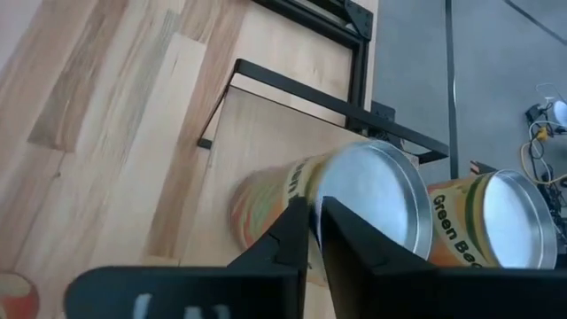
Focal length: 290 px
20 mm forward along the gripper axis — would that still leave it short of the orange-to-yellow label near 462,245? True or false?
=> True.
For alignment with the orange-to-yellow label near 462,245, would you move the gripper left or right?
=> Right.
How far vertically does the can near 493,221 sit from the gripper's forward line, in the gripper's own frame (millimeters)? No need to be exact.
=> 31 mm down.
in gripper-cam coordinates, is the orange-to-yellow label near 462,245 an up move or a down move?
=> Down.
20 mm forward along the gripper axis — would that still leave it short of the can near 493,221? True or false?
=> True.
